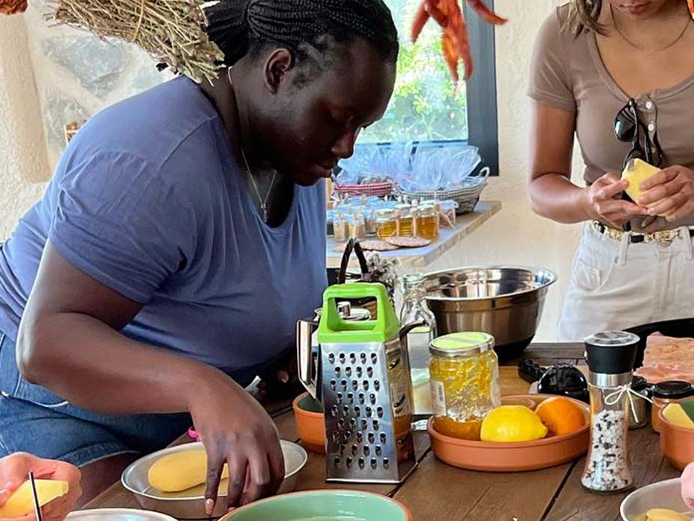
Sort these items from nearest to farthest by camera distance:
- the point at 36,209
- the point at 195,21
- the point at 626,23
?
1. the point at 195,21
2. the point at 36,209
3. the point at 626,23

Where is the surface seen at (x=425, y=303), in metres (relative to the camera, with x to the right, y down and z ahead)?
(0.17, 0.09, 2.34)

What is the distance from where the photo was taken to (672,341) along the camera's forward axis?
227 centimetres

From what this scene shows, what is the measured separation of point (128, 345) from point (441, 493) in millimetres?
586

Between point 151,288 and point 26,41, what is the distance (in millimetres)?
3491

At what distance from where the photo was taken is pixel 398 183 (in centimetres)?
451

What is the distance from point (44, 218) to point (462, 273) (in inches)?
41.7

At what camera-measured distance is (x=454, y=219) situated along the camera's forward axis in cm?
437

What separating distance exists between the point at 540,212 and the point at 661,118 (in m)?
0.41

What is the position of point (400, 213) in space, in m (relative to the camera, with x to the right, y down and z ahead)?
(0.20, -0.17, 4.07)

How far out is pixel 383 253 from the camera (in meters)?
3.86

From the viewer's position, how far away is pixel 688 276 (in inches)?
114

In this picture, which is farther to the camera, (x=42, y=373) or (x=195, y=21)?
(x=42, y=373)

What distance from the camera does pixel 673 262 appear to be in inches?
114

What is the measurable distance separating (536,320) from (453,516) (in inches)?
34.1

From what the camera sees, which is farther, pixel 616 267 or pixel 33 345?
pixel 616 267

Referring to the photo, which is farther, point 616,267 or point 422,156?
point 422,156

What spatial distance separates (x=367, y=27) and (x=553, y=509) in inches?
36.6

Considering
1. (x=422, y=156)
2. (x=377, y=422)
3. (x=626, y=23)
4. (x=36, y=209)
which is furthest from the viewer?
(x=422, y=156)

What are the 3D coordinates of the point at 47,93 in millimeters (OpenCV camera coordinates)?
(-1381, -766, 5205)

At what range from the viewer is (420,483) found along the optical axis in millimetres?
1844

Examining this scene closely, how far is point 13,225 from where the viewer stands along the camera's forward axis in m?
5.27

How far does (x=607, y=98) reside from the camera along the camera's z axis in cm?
290
